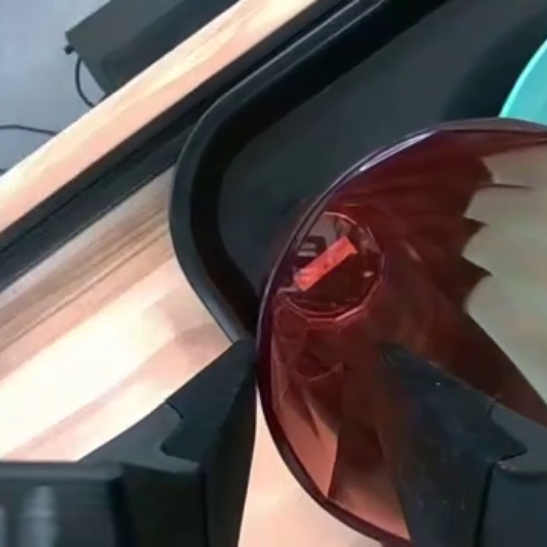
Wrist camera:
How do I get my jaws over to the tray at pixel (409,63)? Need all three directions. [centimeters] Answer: 5.6 cm right; 7.3 cm up; 16.9 cm forward.
